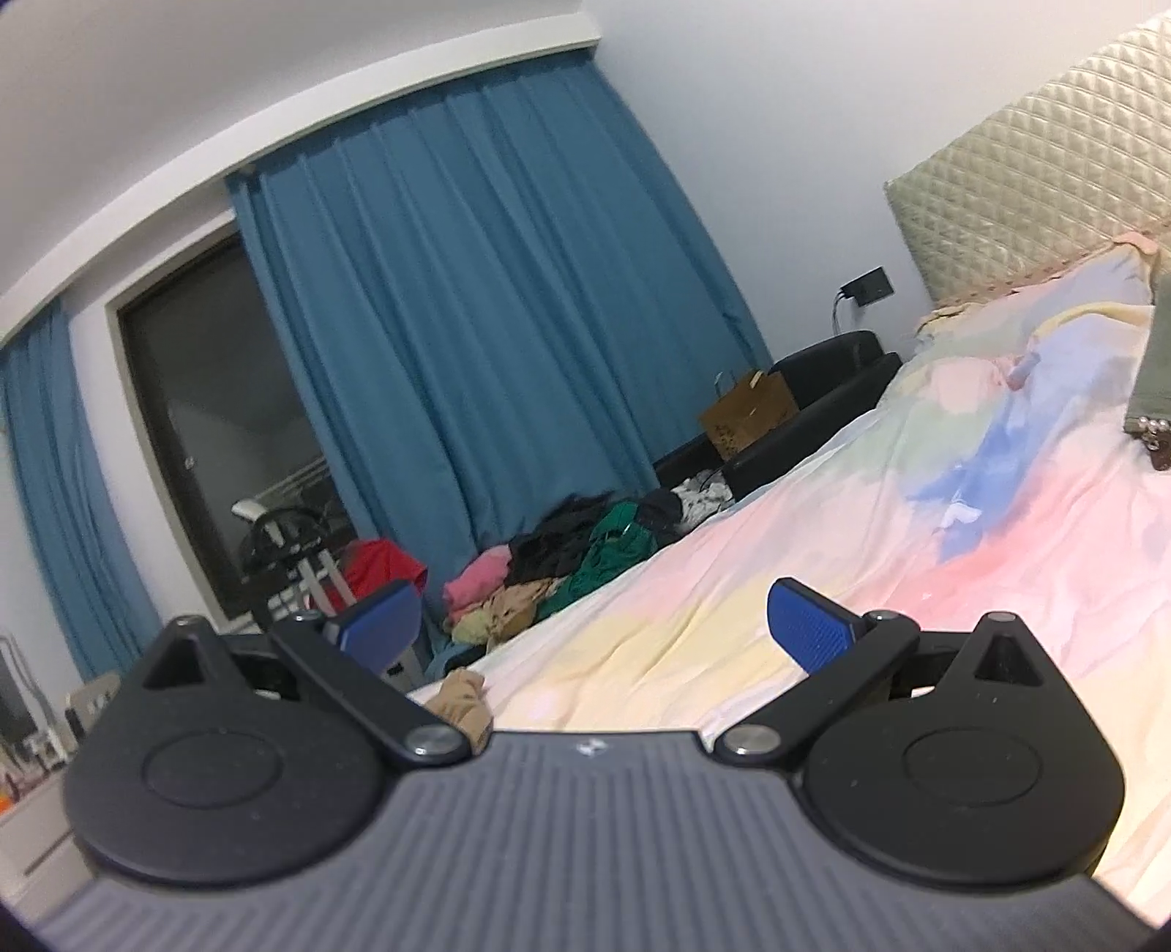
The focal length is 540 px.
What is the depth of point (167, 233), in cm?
158.6
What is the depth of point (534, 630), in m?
0.78
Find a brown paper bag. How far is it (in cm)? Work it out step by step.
Position in the image: (751, 414)
Edges: (707, 438), (786, 384)
Apparent size = sqrt((786 - 707)**2 + (438 - 384)**2) = 96 px
Real size ~ 31.3 cm
Distance from the camera = focal length * real size / apparent size = 540 * 31.3 / 96 = 176.1 cm
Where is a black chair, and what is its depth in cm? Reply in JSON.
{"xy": [820, 411], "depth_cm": 130.0}
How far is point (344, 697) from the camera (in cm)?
6.5
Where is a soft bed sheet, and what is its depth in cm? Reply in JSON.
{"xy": [915, 557], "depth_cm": 45.7}
